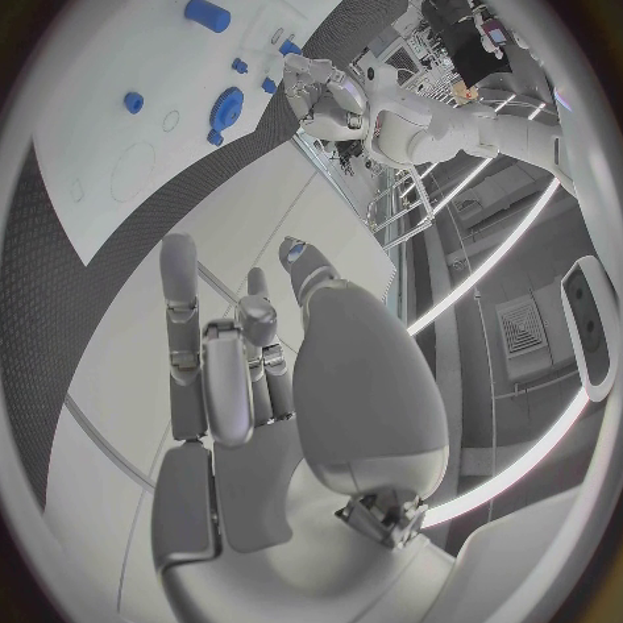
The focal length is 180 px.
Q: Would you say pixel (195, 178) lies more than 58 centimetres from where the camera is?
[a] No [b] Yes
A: [a]
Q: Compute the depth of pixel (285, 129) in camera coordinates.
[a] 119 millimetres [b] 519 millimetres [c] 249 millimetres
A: [b]
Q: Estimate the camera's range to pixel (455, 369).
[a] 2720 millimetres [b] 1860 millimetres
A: [b]
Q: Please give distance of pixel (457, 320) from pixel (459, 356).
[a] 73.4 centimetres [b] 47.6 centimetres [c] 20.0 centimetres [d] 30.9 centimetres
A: [b]
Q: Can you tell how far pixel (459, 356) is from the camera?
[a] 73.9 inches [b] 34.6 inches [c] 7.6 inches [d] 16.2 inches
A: [a]
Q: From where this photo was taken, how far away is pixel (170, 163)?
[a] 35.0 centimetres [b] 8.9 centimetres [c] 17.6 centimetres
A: [c]
